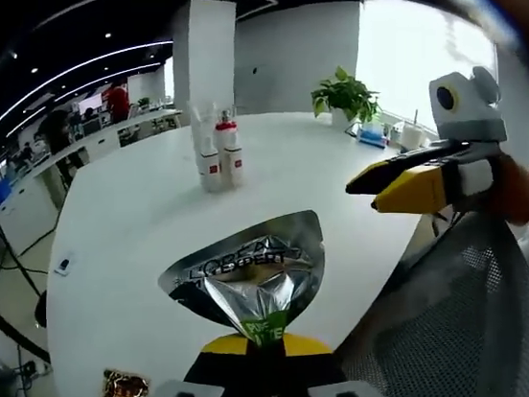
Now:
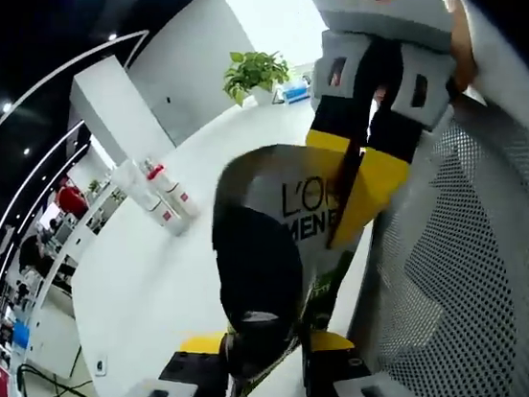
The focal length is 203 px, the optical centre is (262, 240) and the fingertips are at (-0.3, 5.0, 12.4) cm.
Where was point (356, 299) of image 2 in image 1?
[345, 337]
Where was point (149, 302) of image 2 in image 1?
[149, 235]
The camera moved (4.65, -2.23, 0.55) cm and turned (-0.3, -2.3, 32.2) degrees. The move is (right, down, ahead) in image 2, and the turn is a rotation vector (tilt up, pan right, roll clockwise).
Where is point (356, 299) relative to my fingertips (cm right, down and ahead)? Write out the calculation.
In image 1: (345, 337)
Lens distortion: too large to triangulate
Depth by eye: about 17.8 cm
Right of the camera: about 9.2 cm
Down from the camera: about 5.8 cm
Offset = (right, down, depth) - fingertips = (9.2, 5.8, 17.8) - (-0.3, 5.0, 12.4) = (9.5, 0.8, 5.4) cm
Is that point where the fingertips would close? no
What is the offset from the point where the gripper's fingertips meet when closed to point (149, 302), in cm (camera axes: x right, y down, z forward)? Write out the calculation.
In image 1: (149, 235)
Lens distortion: too large to triangulate
Depth by eye: about 30.2 cm
Right of the camera: about -19.7 cm
Down from the camera: about 10.9 cm
Offset = (right, down, depth) - fingertips = (-19.7, 10.9, 30.2) - (-0.3, 5.0, 12.4) = (-19.4, 5.9, 17.8) cm
Is that point where the fingertips would close? no
